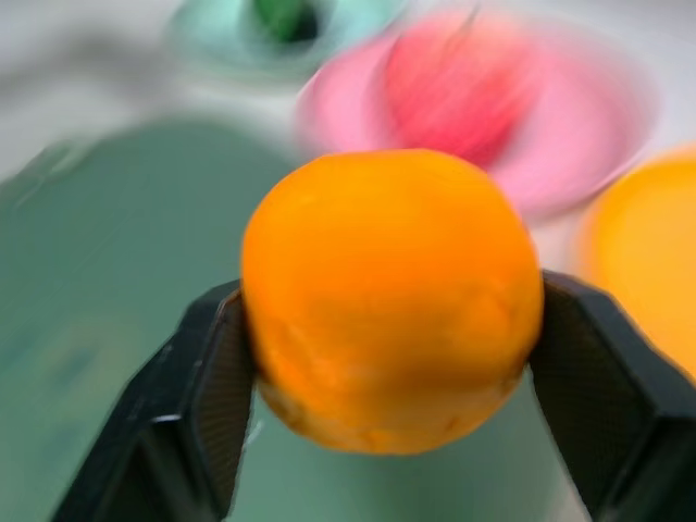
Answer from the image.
Q1. Guess how far pixel (38, 388) is from the lens. Tell me briefly.
A1. 175 millimetres, roughly.

Q2. Guess how far pixel (641, 158) is from the lens. Tell me briefly.
A2. 236 millimetres, roughly.

Q3. Guess how far pixel (587, 107) is from the lens. Tell me briefly.
A3. 252 millimetres, roughly.

Q4. Guess how far pixel (396, 119) is from the lens. Tell me briefly.
A4. 209 millimetres, roughly.

Q5. Guess how far pixel (177, 45) is from the lens. Tell me briefly.
A5. 370 millimetres, roughly.

Q6. Guess how far pixel (448, 169) is from the lens. Tell me briefly.
A6. 83 millimetres, roughly.

Q7. Checking: how far is pixel (223, 447) from my camera right now? Tell me briefly.
A7. About 68 millimetres.

